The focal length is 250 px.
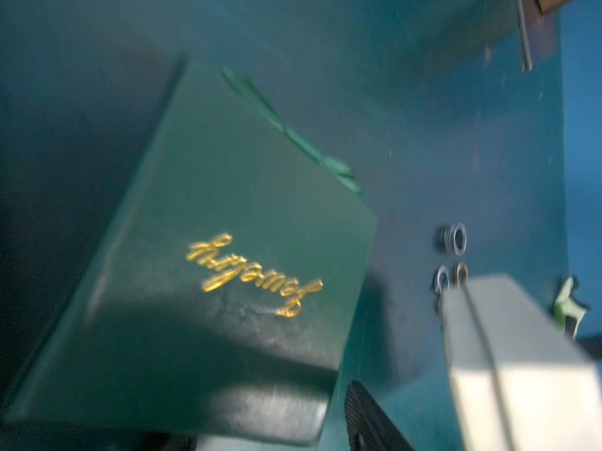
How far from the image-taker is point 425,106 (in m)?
0.195

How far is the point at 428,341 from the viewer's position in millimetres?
191

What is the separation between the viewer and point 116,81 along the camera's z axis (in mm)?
78

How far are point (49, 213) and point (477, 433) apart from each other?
159 millimetres

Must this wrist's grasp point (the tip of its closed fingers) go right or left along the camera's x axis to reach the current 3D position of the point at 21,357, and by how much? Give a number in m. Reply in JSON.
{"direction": "left", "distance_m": 0.068}

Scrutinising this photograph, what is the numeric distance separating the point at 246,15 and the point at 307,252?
0.098 m

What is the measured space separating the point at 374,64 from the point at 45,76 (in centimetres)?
15.8

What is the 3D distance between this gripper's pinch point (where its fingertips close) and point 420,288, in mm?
132

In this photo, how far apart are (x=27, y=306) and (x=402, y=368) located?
19.3 cm

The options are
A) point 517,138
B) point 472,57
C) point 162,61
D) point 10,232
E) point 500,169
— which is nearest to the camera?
point 10,232

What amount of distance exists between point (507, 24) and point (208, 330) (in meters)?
0.397

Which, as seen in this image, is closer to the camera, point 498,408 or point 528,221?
point 498,408

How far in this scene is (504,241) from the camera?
0.286 m

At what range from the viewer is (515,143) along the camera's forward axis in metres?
0.309

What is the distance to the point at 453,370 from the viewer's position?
9.8cm

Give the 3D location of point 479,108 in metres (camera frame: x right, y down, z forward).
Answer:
(0.158, -0.098, 0.252)

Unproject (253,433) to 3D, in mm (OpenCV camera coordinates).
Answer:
(-14, 55, 68)

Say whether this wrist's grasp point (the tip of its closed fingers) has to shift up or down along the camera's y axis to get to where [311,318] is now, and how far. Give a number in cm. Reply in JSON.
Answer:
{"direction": "up", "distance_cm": 2.6}

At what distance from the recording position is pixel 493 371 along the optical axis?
9.2cm

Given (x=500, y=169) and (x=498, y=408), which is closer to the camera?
(x=498, y=408)

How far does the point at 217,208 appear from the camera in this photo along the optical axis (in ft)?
0.214

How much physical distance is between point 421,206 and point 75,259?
0.195 m

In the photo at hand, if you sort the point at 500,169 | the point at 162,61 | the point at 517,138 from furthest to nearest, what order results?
the point at 517,138 > the point at 500,169 > the point at 162,61

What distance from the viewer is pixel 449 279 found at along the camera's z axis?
21.3cm

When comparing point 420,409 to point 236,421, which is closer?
point 236,421

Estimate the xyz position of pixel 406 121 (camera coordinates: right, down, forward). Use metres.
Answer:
(0.069, -0.064, 0.180)

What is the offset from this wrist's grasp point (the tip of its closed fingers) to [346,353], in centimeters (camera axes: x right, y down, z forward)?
(3.4, 1.1, 4.7)
